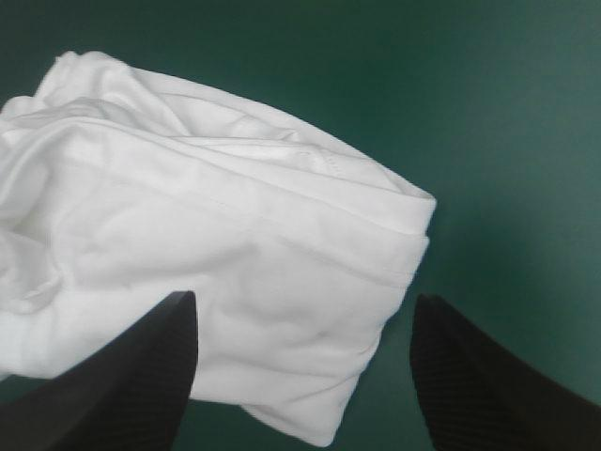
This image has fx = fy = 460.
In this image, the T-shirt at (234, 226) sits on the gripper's left.
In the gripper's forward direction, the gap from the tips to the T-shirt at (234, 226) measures 86 mm.
